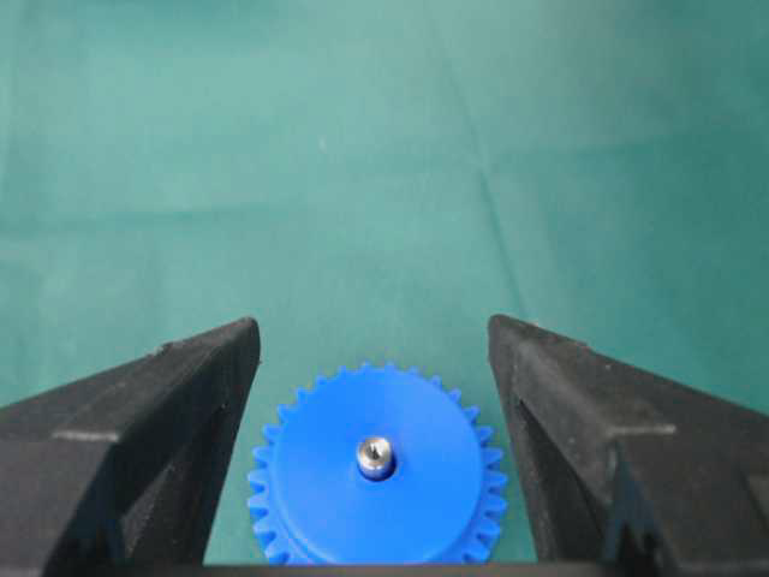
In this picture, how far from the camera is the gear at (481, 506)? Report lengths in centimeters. approximately 24.6 centimeters
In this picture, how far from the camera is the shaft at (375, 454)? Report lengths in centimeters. approximately 24.5 centimeters
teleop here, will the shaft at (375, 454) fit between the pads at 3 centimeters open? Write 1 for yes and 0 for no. 1
